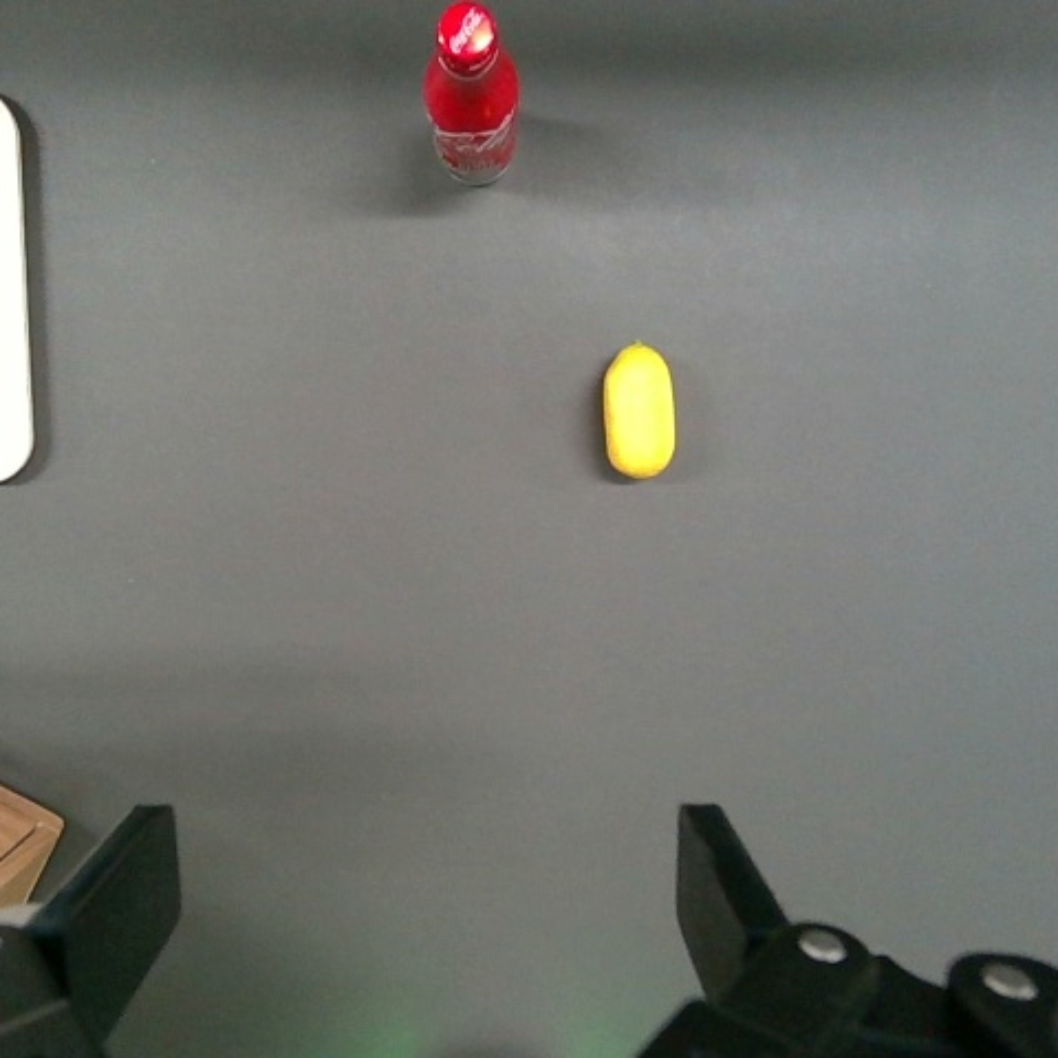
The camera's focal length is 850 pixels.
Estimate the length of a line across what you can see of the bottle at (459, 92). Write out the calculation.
Real size ≈ 5.2 cm
Edges: (424, 92), (519, 92)
Size in pixels = 519 − 424 = 95 px
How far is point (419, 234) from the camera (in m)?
0.568
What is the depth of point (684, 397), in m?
0.583
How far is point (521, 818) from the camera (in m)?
0.635
